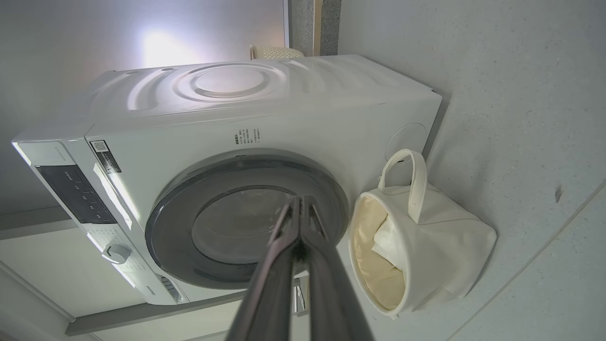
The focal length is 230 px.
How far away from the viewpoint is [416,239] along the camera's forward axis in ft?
1.190

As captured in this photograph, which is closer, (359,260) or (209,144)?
(209,144)

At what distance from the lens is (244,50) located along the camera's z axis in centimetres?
115.1

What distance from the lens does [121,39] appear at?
1.001m

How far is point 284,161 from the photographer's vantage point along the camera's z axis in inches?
17.94

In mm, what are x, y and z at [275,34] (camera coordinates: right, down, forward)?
(-127, -665, 1142)

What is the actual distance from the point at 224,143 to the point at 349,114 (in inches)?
9.77

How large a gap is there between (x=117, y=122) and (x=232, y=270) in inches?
17.76

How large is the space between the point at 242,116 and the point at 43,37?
1188 mm

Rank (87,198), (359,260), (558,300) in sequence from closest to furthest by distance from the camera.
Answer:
(558,300) < (87,198) < (359,260)

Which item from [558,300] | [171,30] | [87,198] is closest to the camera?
[558,300]

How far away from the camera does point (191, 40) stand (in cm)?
107.1

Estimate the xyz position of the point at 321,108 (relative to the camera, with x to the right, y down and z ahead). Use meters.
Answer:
(0.039, -0.118, 0.448)

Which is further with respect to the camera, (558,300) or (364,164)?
(364,164)

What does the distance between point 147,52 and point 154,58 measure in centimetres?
3.6

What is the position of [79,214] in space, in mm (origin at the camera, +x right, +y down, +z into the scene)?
(-442, 88, 452)

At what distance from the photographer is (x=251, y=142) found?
45.8 cm

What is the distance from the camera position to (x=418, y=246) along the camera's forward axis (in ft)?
1.189

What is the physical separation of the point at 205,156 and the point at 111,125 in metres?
0.163

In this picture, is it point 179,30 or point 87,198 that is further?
point 179,30

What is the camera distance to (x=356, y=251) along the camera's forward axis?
577mm

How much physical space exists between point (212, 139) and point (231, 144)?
0.117 feet

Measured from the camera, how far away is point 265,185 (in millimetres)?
496
